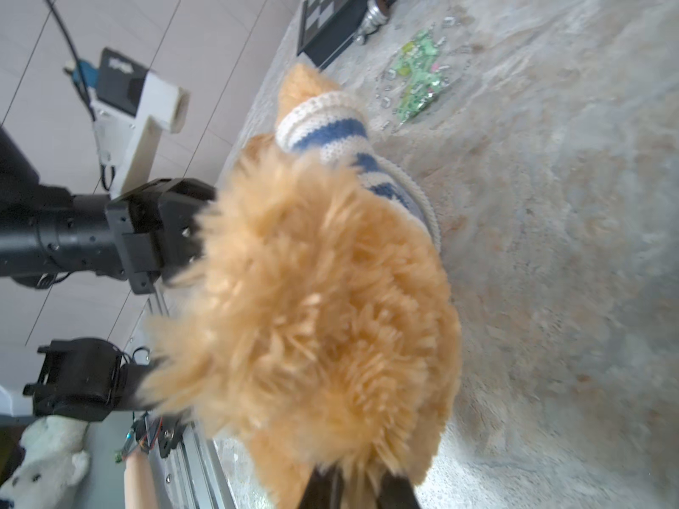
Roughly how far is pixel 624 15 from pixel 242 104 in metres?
0.670

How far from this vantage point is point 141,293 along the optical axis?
0.703 ft

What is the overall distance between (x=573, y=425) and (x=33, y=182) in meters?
0.360

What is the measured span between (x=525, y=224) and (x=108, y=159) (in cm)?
29.1

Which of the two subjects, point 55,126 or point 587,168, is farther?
point 55,126

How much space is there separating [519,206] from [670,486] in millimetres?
145

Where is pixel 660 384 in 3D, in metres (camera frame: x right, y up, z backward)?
(0.146, -0.055, -0.119)

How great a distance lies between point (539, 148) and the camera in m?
0.193

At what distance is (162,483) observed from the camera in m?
0.372

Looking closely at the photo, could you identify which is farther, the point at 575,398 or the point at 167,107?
the point at 167,107

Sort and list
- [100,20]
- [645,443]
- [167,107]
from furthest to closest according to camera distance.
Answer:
[100,20], [167,107], [645,443]

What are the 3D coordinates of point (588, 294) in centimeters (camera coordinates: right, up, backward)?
(13.5, -2.0, -14.8)

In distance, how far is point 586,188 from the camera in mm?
166

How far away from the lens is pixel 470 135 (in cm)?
23.4

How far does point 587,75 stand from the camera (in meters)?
0.188

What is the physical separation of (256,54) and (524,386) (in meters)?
0.770

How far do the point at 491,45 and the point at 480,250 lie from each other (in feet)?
0.578

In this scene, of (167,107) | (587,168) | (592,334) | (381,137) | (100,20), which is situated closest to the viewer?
(592,334)

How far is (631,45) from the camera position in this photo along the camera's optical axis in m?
0.177

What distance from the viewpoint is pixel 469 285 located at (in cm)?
19.2

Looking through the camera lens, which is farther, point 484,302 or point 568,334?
point 484,302

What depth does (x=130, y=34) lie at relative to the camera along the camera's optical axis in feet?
1.853

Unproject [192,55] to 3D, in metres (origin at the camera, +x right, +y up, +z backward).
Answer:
(-0.293, 0.373, -0.619)
